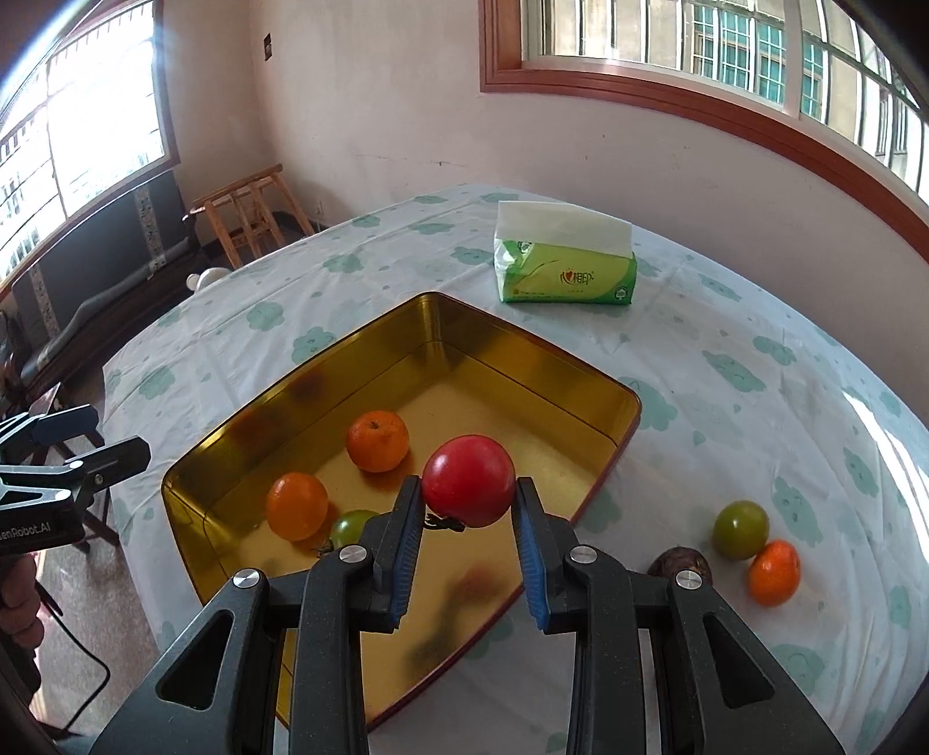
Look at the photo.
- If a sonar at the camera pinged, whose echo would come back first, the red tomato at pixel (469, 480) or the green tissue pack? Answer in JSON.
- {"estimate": "the red tomato"}
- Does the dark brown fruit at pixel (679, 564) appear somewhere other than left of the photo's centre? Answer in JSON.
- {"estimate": "yes"}
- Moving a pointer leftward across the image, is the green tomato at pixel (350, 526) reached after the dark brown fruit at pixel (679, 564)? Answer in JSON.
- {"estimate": "yes"}
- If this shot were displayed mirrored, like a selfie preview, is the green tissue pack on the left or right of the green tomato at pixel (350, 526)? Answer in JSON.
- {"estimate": "left"}
